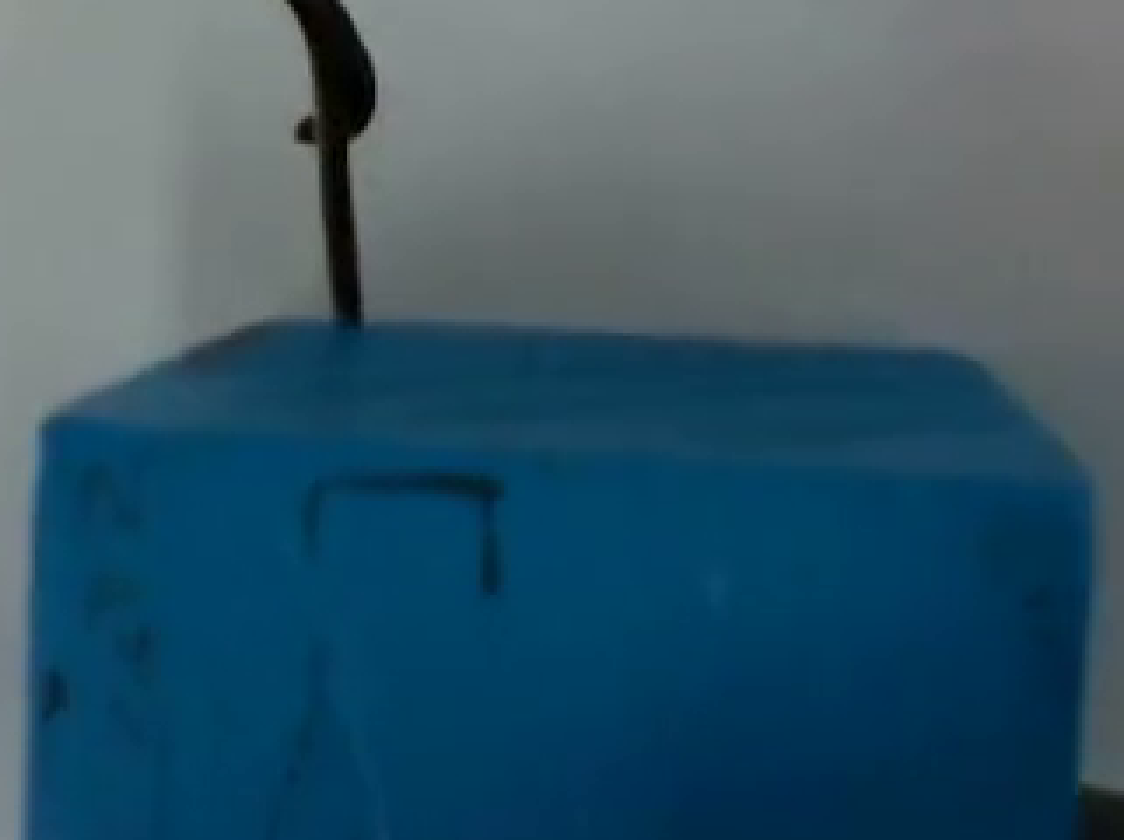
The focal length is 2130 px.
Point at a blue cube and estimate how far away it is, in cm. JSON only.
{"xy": [554, 729], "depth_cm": 10.1}
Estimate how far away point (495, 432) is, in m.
0.106
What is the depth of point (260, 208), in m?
0.152
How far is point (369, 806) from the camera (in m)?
0.103
